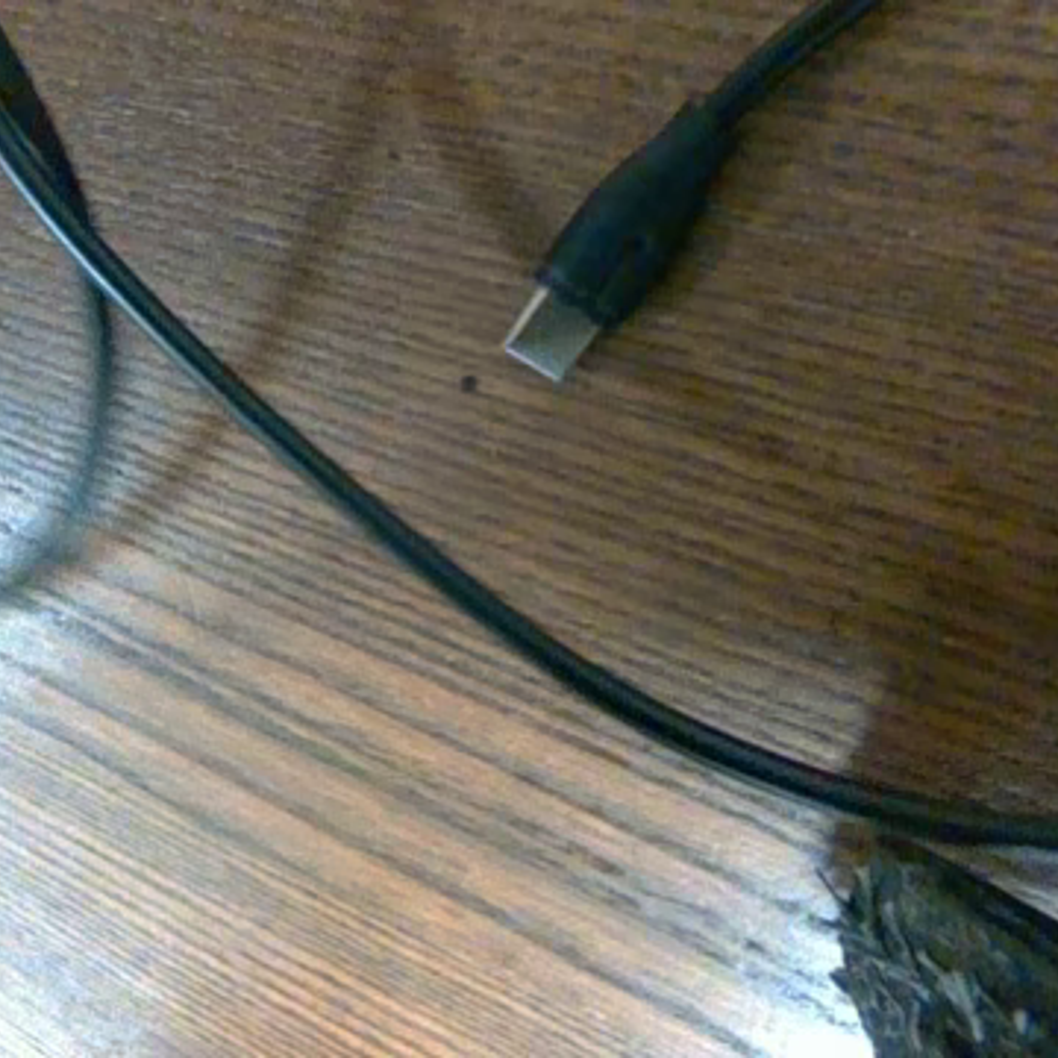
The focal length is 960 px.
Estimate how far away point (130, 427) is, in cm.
12.8
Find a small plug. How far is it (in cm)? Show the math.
Location: (630, 224)
Edges: (528, 362), (716, 117)
Apparent size = sqrt((716 - 528)**2 + (362 - 117)**2) = 309 px
Actual size ~ 2.9 cm
Distance = focal length * actual size / apparent size = 960 * 2.9 / 309 = 9.0 cm
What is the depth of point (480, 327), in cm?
10.6
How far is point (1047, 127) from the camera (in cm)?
8.1
